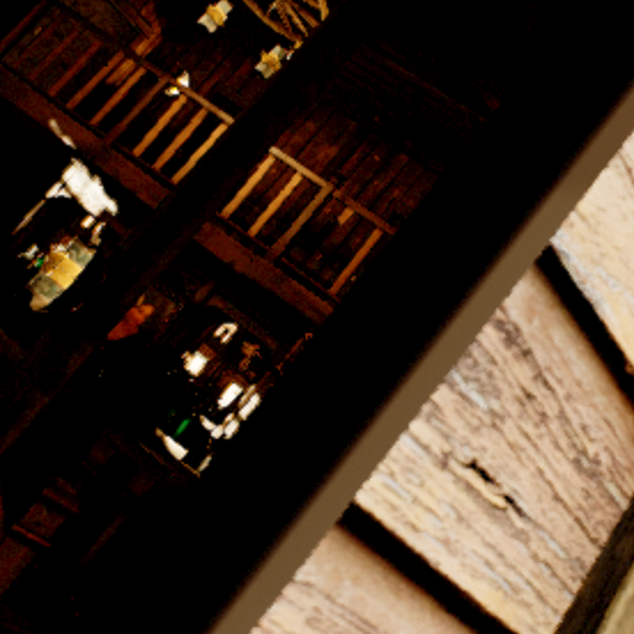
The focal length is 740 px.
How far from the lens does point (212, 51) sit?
10.9 meters

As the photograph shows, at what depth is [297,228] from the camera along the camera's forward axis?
7.54 metres

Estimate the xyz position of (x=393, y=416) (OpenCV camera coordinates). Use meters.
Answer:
(0.06, 0.08, 0.55)

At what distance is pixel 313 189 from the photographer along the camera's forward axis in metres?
9.92

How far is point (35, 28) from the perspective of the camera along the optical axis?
1030cm

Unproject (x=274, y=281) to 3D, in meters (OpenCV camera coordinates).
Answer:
(-0.39, -0.33, 7.37)

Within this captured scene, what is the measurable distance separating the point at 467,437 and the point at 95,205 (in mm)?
8113

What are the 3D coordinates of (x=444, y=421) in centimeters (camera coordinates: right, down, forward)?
(10, 8, 55)

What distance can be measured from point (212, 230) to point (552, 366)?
719 centimetres

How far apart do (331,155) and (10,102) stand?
13.0 feet

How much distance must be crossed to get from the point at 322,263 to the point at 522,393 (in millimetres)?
9112

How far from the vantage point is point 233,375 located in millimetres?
7628

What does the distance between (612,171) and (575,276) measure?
9 centimetres

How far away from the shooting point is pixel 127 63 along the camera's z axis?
10773 millimetres

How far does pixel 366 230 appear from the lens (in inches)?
384

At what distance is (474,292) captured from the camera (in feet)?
1.92

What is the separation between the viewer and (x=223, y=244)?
756cm

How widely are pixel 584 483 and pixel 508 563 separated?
0.10m
